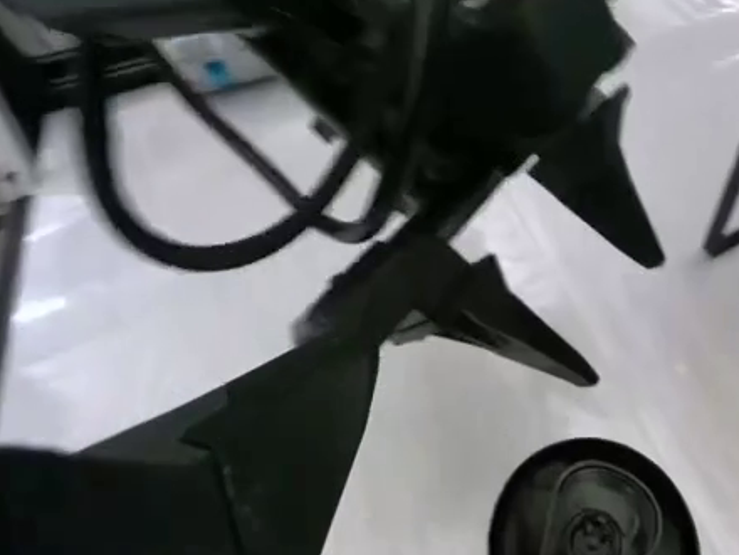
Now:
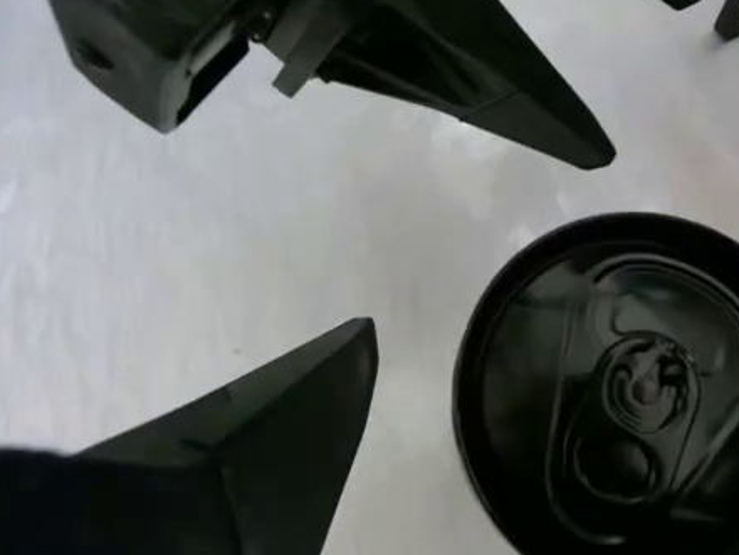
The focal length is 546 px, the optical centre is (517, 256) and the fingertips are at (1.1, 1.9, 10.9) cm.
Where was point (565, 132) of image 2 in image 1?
[566, 363]
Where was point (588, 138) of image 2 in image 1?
[577, 370]
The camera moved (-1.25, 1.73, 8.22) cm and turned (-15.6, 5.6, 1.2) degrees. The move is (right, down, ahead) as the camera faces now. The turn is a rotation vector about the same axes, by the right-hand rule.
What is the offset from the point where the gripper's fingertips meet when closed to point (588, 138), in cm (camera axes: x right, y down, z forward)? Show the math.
Same point in image 1: (577, 370)
Lens distortion: small
Without the rotation = (577, 370) rotated by (15.6, -5.6, -1.2) degrees = (523, 219)
Parallax in y = 219 - 138 = 81 px
Pixels from centre = 219 - 256 = -37 px
Depth = (focal length × move down - pixels from centre × move ahead) / parallax = (546 × 1.73 - (-37) × 8.22) / 81 = (944.58 - (-304.14)) / 81 = 1248.72 / 81 = 15.4 cm
Right of the camera = (x - centre x) × depth / focal length = (588 - 517) × 15.4 / 546 = 2.0 cm
Down from the camera = (y - centre y) × depth / focal length = (138 - 256) × 15.4 / 546 = -3.3 cm
Offset = (right, down, depth) - fingertips = (2.0, -3.3, 15.4) - (1.1, 1.9, 10.9) = (0.9, -5.2, 4.5) cm
Would the fingertips close on that exact spot? no
